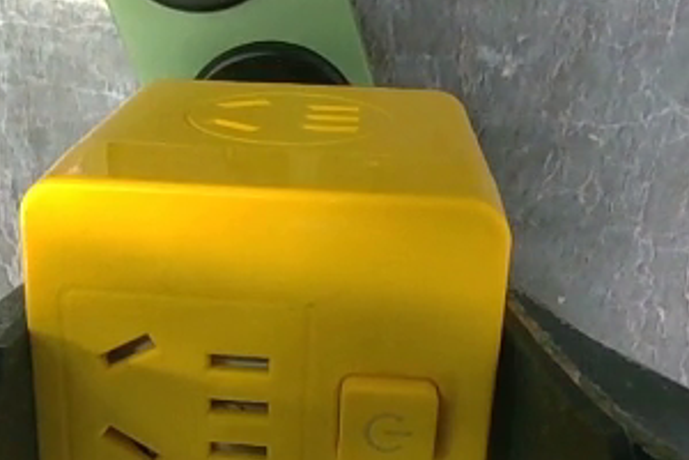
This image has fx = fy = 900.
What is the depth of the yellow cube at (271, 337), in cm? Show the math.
Physical span ~ 5.7 cm
Endpoints: (29, 318), (496, 355)
Span in pixels = sqrt((496 - 29)**2 + (355 - 318)**2) = 468 px
Depth = focal length * physical span / span in pixels = 900 * 5.7 / 468 = 11.0 cm
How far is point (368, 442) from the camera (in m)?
0.110
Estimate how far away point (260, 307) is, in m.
0.107
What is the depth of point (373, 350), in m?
0.107
